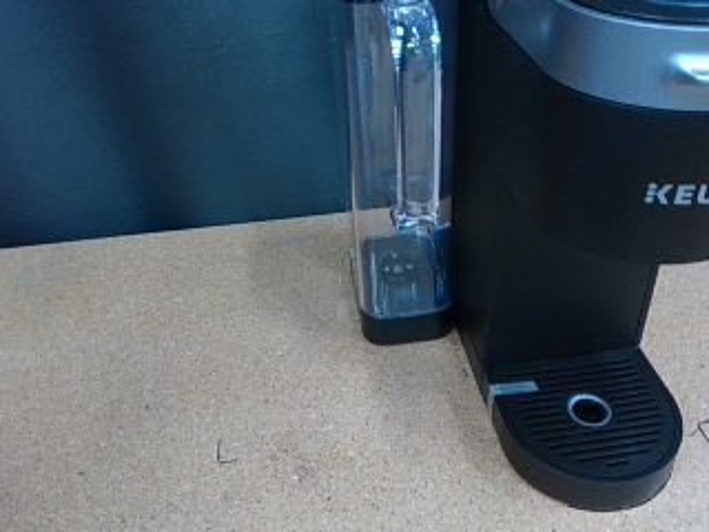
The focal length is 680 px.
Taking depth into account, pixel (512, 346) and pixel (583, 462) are 92 mm apart.
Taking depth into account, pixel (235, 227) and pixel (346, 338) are 213 mm apart.
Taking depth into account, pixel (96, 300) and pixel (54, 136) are 166 mm apart.
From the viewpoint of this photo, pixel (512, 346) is 487 mm away.
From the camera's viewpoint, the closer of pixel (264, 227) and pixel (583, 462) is pixel (583, 462).
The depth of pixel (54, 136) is 656 mm.
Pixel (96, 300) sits 628 mm from the camera.
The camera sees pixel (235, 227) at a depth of 715 mm.
